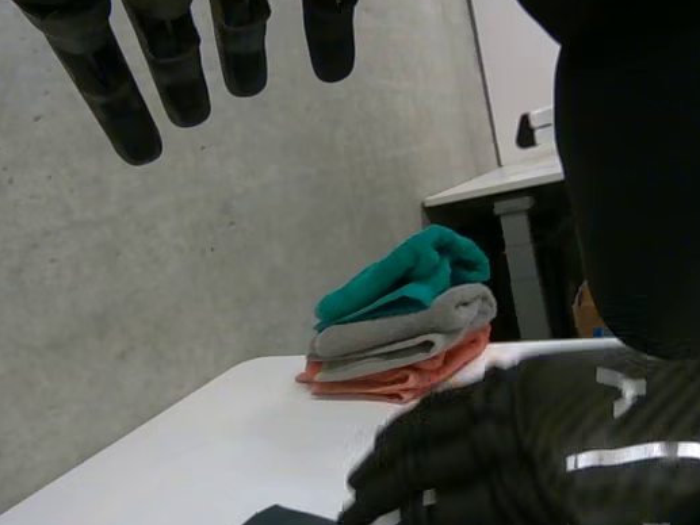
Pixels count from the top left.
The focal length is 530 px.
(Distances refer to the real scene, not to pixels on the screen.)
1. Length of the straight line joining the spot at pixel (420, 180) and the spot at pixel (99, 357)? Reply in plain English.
About 1288 millimetres apart.
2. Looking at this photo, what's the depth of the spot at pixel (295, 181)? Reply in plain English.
It's roughly 1179 millimetres from the lens.
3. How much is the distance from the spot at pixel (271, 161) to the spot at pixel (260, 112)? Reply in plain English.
It's about 100 millimetres.
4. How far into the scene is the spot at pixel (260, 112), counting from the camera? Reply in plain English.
Its depth is about 1097 millimetres.
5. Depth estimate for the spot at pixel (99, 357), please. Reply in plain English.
Maybe 725 millimetres.
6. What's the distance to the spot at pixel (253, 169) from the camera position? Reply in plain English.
About 1059 millimetres from the camera.
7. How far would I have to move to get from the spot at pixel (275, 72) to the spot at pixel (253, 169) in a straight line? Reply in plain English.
The distance is about 252 millimetres.
